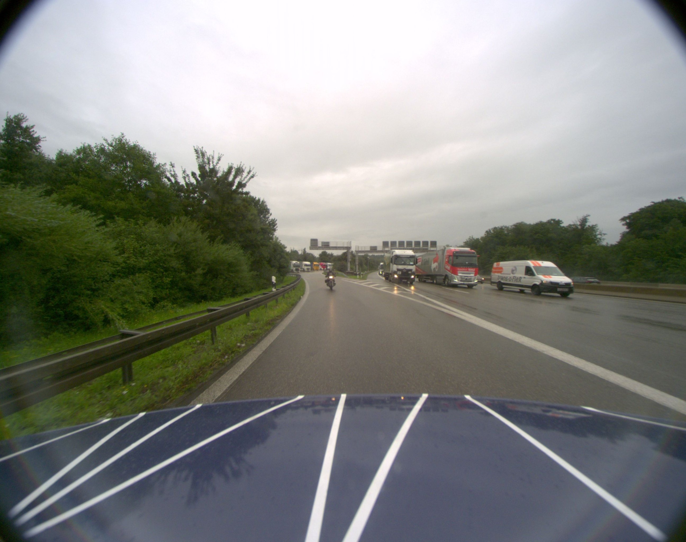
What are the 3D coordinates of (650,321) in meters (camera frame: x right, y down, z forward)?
(10.10, 1.59, 7.95)

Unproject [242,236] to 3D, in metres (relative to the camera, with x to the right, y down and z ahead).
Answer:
(-9.99, -3.67, 23.73)

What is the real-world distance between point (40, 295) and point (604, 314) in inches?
718

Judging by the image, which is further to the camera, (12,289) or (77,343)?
(77,343)

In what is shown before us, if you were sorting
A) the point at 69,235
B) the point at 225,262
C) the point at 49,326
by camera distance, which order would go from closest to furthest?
the point at 69,235
the point at 49,326
the point at 225,262

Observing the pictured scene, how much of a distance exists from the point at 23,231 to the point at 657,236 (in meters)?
101

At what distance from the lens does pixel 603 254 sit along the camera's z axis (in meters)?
72.0

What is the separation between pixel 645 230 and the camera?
68.3 m

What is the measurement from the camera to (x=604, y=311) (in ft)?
32.7

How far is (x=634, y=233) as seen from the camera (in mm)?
73211

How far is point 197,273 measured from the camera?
45.7 ft

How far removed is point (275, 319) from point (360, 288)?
13.6m

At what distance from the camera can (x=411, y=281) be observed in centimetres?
2686

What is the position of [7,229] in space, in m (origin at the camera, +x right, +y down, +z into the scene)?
(-6.70, -0.87, 4.79)

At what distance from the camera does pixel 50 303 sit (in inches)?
266

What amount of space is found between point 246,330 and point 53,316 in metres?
5.60

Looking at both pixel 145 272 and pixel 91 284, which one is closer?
pixel 91 284

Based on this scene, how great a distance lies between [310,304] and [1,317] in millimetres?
9140

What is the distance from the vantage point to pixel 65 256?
5510 mm

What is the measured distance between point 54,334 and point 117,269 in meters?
3.33

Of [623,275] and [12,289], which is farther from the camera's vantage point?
[623,275]

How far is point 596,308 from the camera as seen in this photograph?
1093 cm

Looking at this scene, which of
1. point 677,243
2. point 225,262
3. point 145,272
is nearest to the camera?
point 145,272
